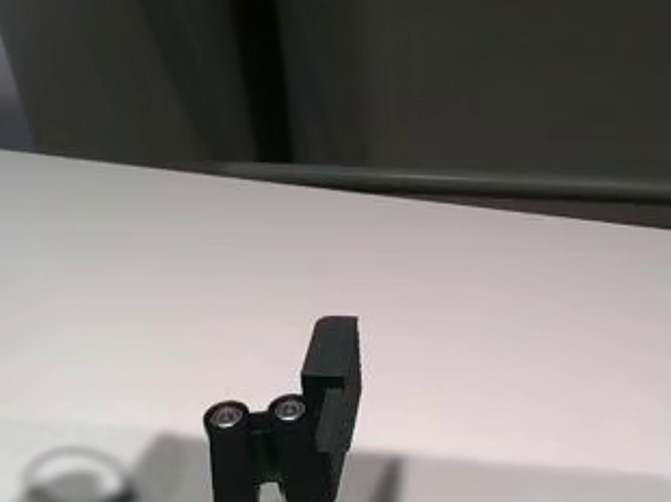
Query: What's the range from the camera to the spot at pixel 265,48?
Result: 40.5 inches
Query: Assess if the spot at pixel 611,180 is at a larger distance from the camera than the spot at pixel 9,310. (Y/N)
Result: Y
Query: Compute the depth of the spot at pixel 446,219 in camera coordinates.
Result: 19.1 inches
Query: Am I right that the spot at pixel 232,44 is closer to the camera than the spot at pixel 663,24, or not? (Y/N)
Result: N
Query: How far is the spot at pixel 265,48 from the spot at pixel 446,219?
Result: 23.8 inches
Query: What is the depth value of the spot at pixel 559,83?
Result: 35.4 inches
